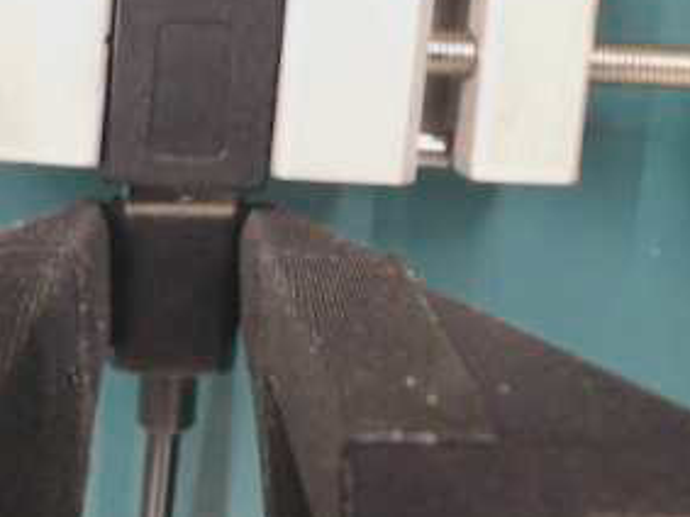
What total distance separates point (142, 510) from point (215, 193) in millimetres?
37

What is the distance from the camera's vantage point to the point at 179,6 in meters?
0.163

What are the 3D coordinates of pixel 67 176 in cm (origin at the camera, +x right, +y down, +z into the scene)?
(-3.0, -0.9, 16.8)

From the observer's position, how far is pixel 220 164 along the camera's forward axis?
16.6 centimetres

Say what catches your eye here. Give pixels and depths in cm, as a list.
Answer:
- plug (171,279): 16.7 cm

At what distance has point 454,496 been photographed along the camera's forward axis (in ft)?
0.267

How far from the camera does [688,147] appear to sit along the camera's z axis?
0.181 m

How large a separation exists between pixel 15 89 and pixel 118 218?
0.024 metres

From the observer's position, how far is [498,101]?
0.156 meters

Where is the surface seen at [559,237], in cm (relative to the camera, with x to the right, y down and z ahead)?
(2.4, -0.2, 18.0)

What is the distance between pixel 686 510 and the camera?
0.081m

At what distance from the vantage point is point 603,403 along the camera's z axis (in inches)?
3.65

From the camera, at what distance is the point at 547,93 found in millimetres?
157

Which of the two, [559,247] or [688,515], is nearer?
[688,515]

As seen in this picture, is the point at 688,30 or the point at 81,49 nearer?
the point at 81,49

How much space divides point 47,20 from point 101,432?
5.2cm

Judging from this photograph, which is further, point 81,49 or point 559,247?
point 559,247
